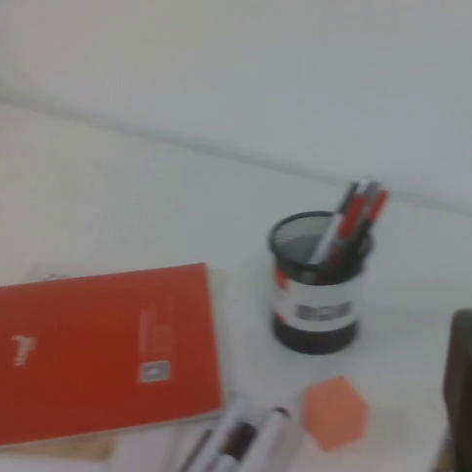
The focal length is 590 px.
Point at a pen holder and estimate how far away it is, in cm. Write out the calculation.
Location: (317, 299)
Opposite edges: (321, 211), (321, 353)
Size in the image = 353 - 211 = 142 px
Actual size ≈ 13.0 cm
Distance = focal length * actual size / size in the image = 590 * 13.0 / 142 = 54.0 cm
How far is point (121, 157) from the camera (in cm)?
92.8
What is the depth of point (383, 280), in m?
0.647
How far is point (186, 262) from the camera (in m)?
0.678
